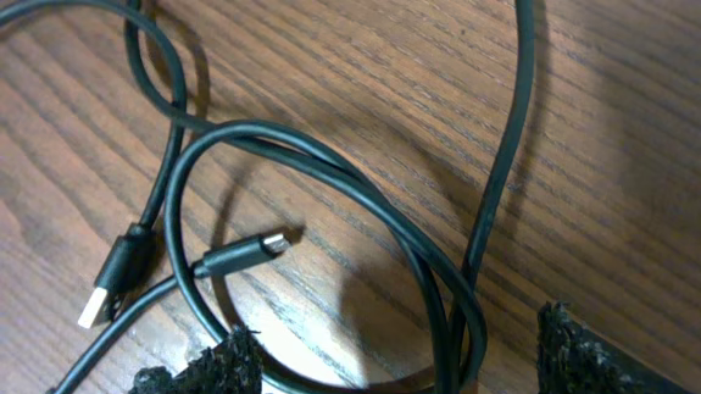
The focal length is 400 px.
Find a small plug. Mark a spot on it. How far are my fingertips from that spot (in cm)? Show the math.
Where the fingertips would meet: pixel (385, 363), depth ≈ 9.5 cm
Small plug: pixel (123, 273), depth ≈ 13.0 cm
Forward = object depth - fingertip depth = 13.0 - 9.5 = 3.5 cm
Right of the fingertips ≈ -8.7 cm
Down from the fingertips ≈ -1.6 cm
Straight-line distance = √(forward² + right² + down²) = √(3.5² + (-8.7)² + (-1.6)²) = 9.5 cm
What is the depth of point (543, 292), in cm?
12.2
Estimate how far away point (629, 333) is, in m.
0.118
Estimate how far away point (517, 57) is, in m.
0.129
